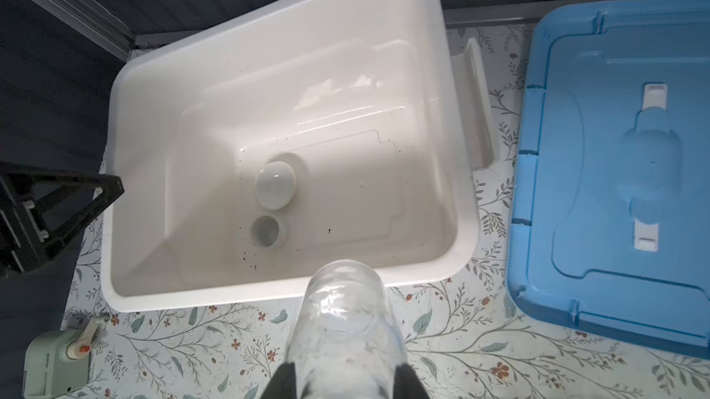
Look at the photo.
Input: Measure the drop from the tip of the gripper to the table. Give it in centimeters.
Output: approximately 26.8 centimeters
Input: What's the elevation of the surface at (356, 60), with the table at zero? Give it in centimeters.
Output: approximately 10.5 centimeters
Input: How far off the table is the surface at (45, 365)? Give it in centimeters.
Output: approximately 5.5 centimeters
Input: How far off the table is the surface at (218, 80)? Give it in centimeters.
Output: approximately 13.0 centimeters
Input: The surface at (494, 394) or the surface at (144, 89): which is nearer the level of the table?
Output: the surface at (494, 394)
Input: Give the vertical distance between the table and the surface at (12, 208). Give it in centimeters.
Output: approximately 25.5 centimeters
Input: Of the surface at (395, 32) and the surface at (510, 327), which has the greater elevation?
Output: the surface at (395, 32)
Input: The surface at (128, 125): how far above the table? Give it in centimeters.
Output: approximately 16.6 centimeters
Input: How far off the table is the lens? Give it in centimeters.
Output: approximately 36.5 centimeters
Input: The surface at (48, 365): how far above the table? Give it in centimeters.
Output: approximately 5.4 centimeters
